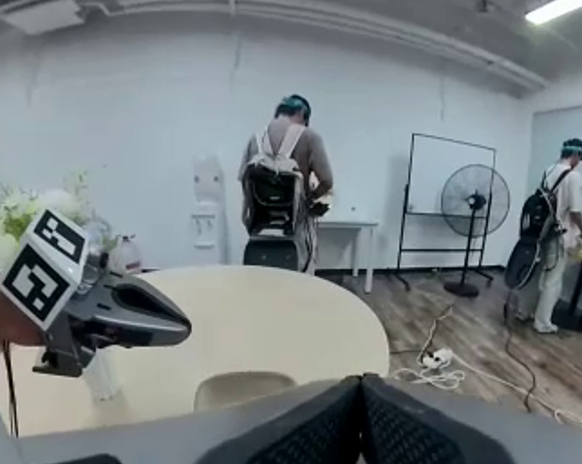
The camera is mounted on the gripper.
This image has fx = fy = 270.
Q: So is the case near [241, 392] further from the camera than 0.9 m, would you say?
A: no
Q: Tell me the distance from the viewpoint to pixel [467, 49]. I need it in m. A rough figure will do.
A: That's 2.2 m.
Q: From the camera's point of view, which is nearer: pixel [252, 334] or pixel [559, 76]?
A: Pixel [252, 334], it seems.
Q: Does the camera see pixel [174, 53] from a shorter distance than pixel [176, 324]?
A: no
